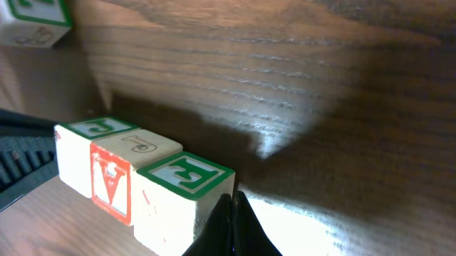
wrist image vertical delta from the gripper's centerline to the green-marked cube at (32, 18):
7.3 centimetres up
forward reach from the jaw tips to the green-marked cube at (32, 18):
6.2 centimetres
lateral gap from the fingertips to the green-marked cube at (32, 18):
10.3 centimetres to the left
